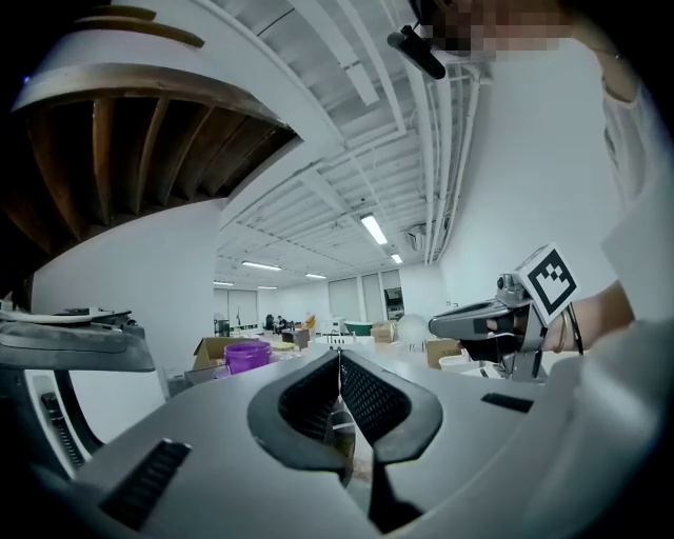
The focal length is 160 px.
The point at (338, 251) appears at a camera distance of 4.31 metres.
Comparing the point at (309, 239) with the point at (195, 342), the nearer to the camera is the point at (195, 342).
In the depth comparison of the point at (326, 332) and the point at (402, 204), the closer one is the point at (402, 204).
